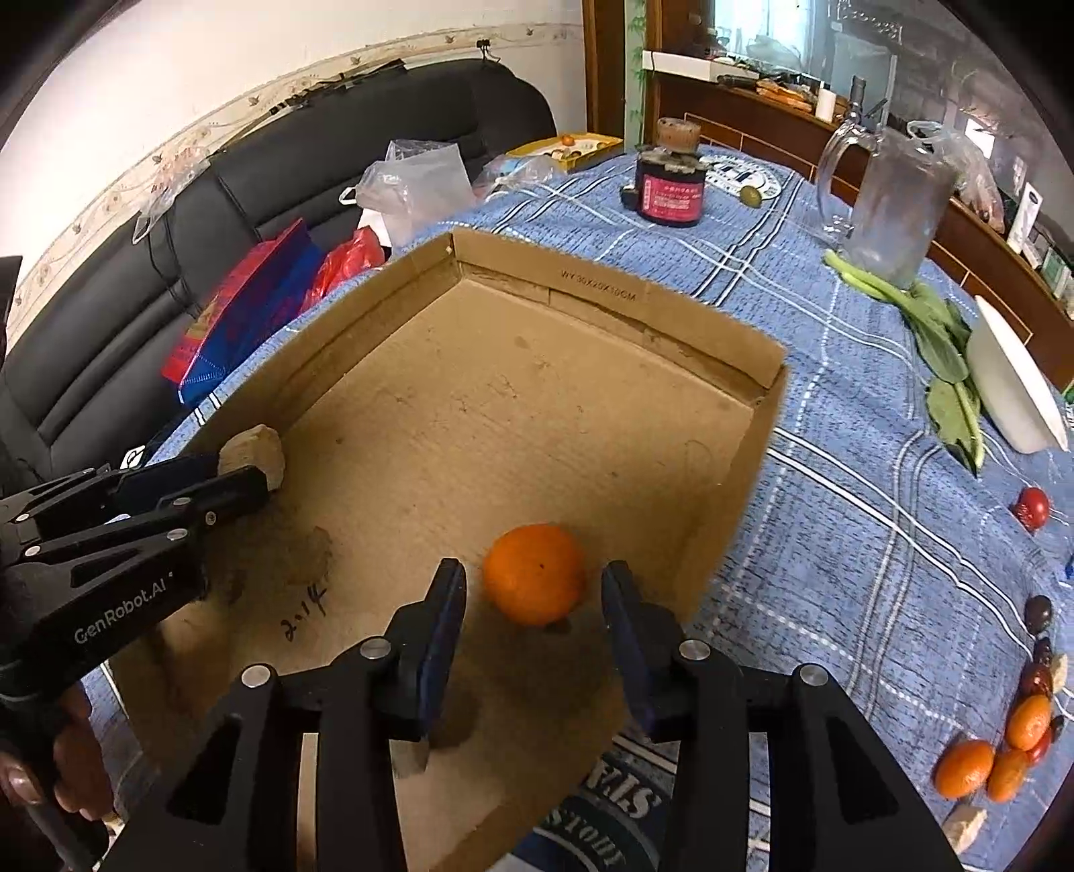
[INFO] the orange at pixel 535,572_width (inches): 1.3
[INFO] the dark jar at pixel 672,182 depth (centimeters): 24.6
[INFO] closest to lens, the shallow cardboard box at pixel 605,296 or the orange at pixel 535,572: orange
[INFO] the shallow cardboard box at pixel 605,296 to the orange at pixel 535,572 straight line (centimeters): 14.1
